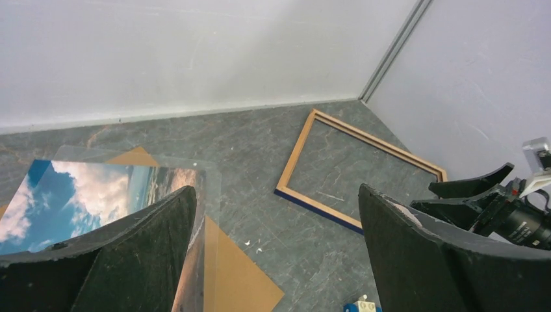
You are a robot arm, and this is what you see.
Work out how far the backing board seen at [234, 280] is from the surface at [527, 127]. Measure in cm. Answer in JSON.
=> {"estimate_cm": 72.7}
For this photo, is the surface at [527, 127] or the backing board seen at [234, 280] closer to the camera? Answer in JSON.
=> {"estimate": "backing board seen at [234, 280]"}
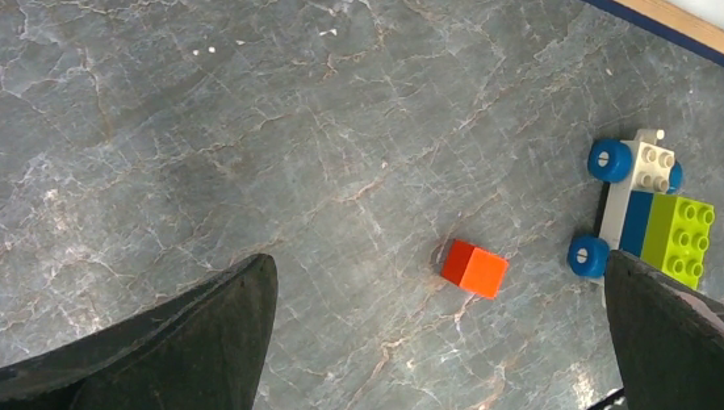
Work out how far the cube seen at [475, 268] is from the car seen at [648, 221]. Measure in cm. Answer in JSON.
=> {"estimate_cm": 11.2}
